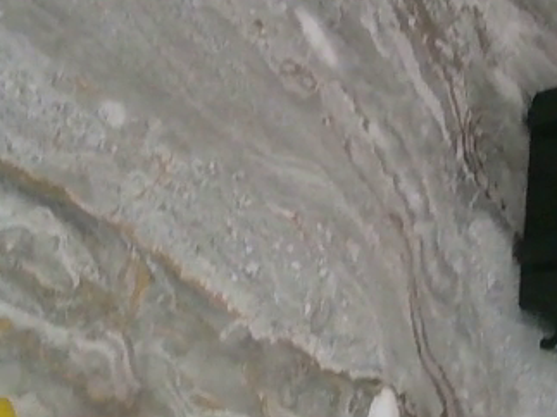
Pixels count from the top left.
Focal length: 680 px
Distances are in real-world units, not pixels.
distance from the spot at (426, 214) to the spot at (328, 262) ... 0.073 metres
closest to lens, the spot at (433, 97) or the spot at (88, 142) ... The spot at (88, 142)
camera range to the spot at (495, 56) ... 0.412 metres
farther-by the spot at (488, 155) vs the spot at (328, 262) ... 0.083 metres
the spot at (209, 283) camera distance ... 0.273 metres
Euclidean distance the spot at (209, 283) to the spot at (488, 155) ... 0.202 metres
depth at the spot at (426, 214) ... 0.352 metres
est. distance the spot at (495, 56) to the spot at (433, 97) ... 0.073 metres
